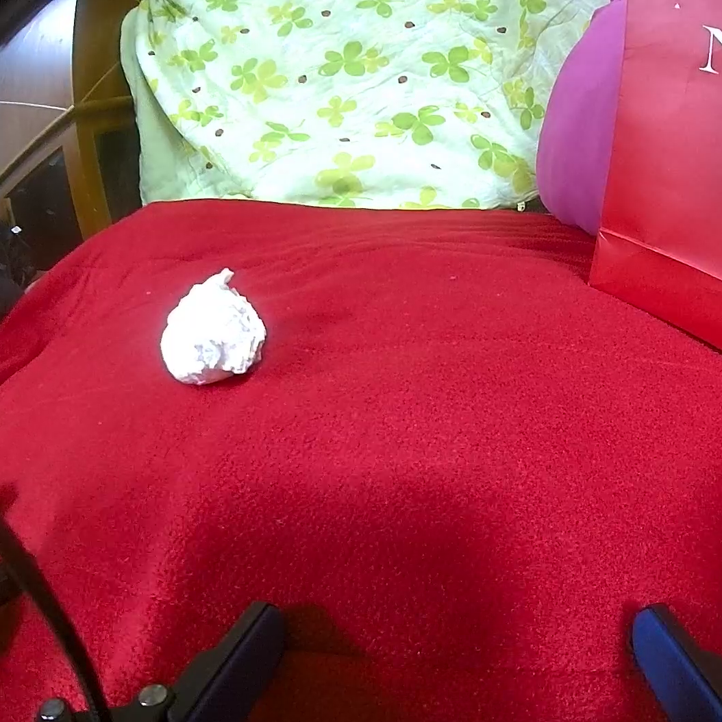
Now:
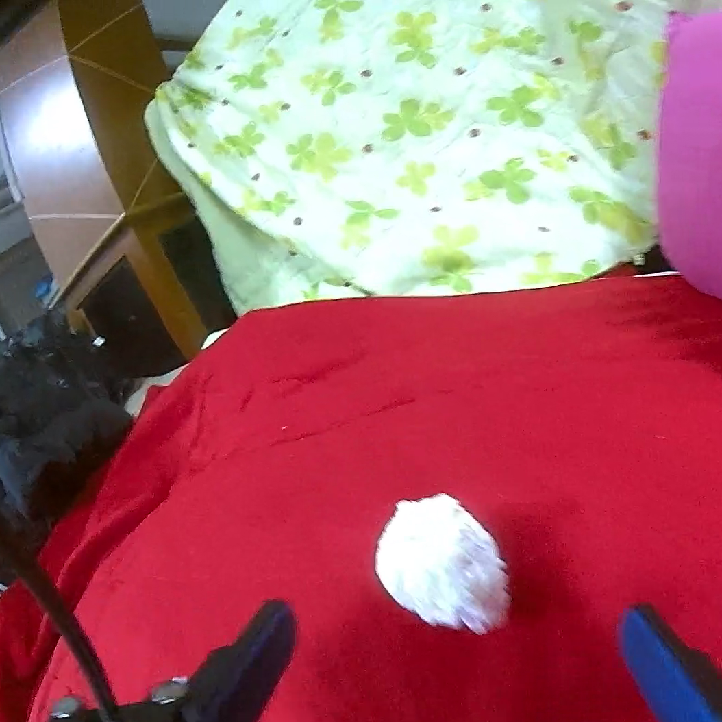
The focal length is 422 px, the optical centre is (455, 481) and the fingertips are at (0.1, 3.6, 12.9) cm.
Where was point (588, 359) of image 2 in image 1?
[421, 240]
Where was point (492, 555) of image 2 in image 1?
[253, 328]
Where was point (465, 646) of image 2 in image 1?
[204, 393]
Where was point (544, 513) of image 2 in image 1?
[321, 319]
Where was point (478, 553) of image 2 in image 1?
[241, 324]
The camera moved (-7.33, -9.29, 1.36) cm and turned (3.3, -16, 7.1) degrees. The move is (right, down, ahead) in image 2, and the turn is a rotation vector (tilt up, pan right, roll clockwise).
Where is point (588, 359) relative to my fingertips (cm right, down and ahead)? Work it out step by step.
In image 1: (421, 240)
Lens distortion: too large to triangulate
Depth by eye ~ 32.9 cm
Right of the camera ~ 11.1 cm
Down from the camera ~ -10.2 cm
From the fingertips = (right, down, depth) - fingertips = (11.1, -10.2, 32.9) - (0.1, 3.6, 12.9) = (11.0, -13.8, 20.0) cm
Would the fingertips close on that exact spot? no
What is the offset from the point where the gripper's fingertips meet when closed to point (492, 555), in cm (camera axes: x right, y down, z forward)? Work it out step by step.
In image 1: (253, 328)
Lens distortion: too large to triangulate
Depth by eye ~ 19.6 cm
Right of the camera = (x - centre x) * depth / focal length = (492 - 455) * 19.6 / 422 = 1.7 cm
Down from the camera = (y - centre y) * depth / focal length = (555 - 481) * 19.6 / 422 = 3.4 cm
From the fingertips = (right, down, depth) - fingertips = (1.7, 3.4, 19.6) - (0.1, 3.6, 12.9) = (1.6, -0.2, 6.7) cm
Would the fingertips close on that exact spot? no
